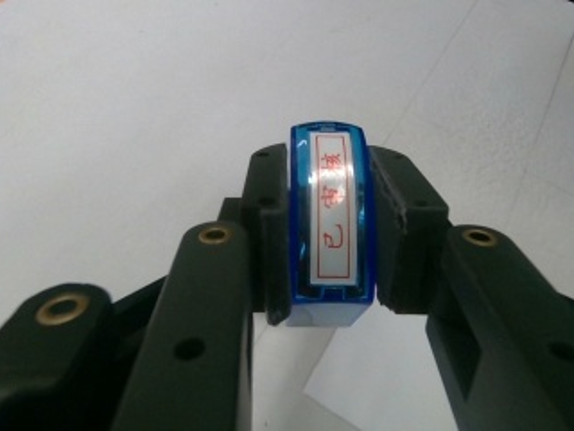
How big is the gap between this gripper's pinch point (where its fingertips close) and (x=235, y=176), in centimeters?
13.6

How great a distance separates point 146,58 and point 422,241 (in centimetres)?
26.5

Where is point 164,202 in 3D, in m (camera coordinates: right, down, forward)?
(-0.070, -0.008, 0.224)

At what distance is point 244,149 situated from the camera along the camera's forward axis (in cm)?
24.7

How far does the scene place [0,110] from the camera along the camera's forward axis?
0.805ft

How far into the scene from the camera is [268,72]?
0.284m

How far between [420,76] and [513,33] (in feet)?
0.396

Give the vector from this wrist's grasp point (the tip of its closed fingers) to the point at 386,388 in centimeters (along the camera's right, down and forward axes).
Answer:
(3.9, 8.7, 7.6)

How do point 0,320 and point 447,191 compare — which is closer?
point 0,320

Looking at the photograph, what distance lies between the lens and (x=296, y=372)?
184 millimetres

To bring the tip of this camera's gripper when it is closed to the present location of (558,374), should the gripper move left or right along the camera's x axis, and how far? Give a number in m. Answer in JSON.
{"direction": "right", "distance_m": 0.025}

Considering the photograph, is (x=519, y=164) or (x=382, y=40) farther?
(x=382, y=40)

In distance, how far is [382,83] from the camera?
0.291 meters

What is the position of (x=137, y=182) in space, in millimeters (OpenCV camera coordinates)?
(-87, -19, 228)

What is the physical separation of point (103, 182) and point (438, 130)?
22.1cm

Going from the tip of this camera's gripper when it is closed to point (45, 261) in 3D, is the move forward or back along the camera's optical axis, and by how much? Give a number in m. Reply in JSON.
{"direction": "forward", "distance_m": 0.093}

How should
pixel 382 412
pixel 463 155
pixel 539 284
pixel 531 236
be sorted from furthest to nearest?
pixel 463 155
pixel 531 236
pixel 382 412
pixel 539 284

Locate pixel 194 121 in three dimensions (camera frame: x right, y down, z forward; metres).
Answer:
(-0.060, -0.061, 0.255)

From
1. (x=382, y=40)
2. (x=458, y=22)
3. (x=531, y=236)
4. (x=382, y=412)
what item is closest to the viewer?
(x=382, y=412)

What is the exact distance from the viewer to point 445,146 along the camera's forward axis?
264mm

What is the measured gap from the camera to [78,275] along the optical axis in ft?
0.649

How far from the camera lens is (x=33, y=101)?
25.2 centimetres

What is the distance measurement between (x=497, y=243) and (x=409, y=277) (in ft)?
0.064

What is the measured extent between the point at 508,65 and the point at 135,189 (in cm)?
30.6

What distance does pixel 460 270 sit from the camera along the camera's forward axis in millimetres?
69

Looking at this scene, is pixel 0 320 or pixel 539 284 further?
pixel 0 320

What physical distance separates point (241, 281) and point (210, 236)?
0.017m
